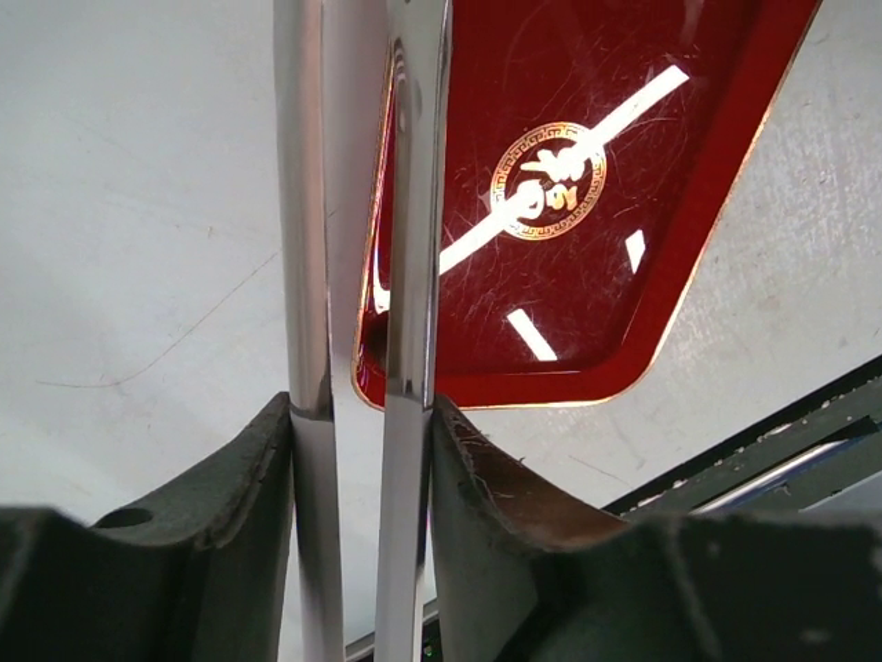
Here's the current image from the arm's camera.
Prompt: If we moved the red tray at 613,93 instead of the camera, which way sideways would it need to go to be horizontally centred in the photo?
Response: left

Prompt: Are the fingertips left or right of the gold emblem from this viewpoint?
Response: left

